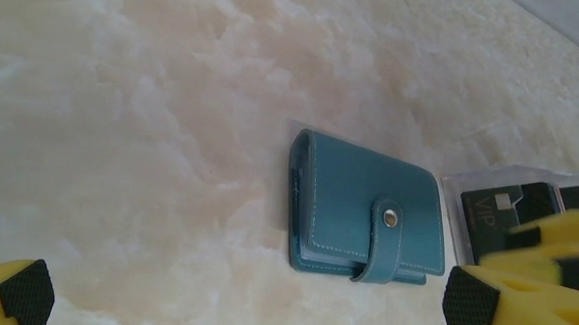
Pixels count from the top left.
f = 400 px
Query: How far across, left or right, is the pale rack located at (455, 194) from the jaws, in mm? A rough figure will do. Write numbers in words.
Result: right by one hundred fifty-eight millimetres
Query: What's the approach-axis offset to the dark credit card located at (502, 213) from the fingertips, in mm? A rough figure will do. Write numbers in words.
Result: one hundred fifty-nine millimetres
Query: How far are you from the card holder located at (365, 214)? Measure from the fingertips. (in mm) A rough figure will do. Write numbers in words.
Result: one hundred forty-six millimetres
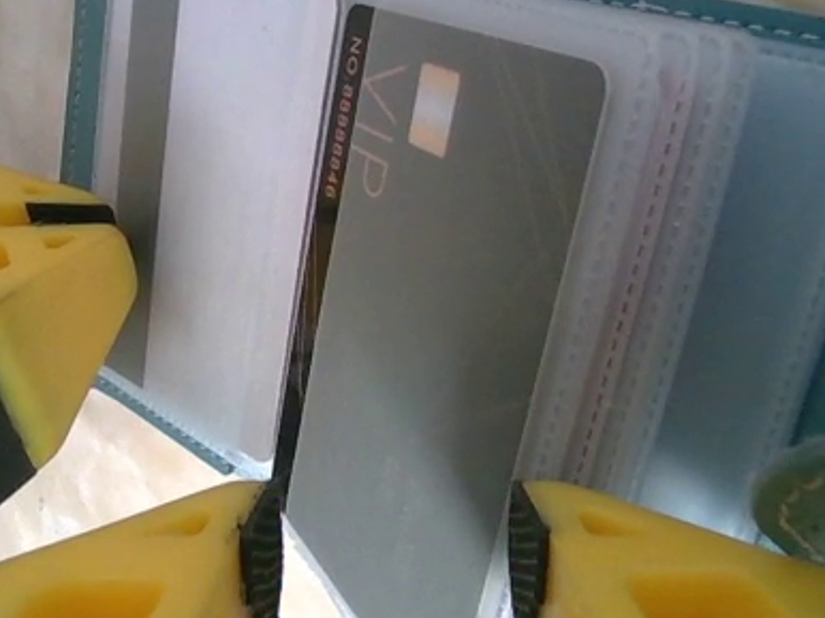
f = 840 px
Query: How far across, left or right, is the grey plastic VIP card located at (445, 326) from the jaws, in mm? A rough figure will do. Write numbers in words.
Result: right by seven millimetres
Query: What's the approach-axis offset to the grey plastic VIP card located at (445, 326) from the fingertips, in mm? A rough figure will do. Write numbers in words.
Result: twenty-four millimetres
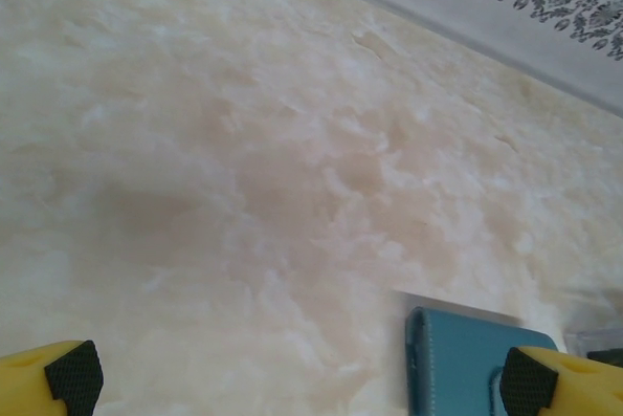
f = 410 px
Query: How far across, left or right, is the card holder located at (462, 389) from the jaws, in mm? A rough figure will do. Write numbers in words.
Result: right by ninety-one millimetres
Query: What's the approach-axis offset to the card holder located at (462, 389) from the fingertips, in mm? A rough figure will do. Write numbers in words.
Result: ninety-four millimetres
